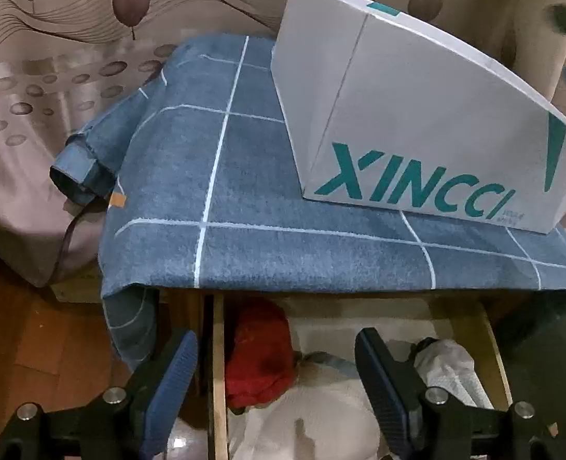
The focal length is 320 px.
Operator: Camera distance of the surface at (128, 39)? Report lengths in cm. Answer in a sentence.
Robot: The range from the camera to the surface at (128, 39) is 37.2 centimeters.
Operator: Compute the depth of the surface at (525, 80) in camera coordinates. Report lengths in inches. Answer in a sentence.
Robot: The z-distance from the camera to the surface at (525, 80) is 12.5 inches.
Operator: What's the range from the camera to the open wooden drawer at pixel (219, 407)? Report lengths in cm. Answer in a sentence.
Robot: The camera sees the open wooden drawer at pixel (219, 407) at a depth of 24.4 centimeters.
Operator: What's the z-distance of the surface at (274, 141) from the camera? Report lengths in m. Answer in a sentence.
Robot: In this image, the depth of the surface at (274, 141) is roughly 0.233 meters.
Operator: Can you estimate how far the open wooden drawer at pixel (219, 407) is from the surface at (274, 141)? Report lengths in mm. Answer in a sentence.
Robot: The distance from the surface at (274, 141) to the open wooden drawer at pixel (219, 407) is 228 millimeters.
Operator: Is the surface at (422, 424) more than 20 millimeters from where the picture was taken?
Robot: Yes.
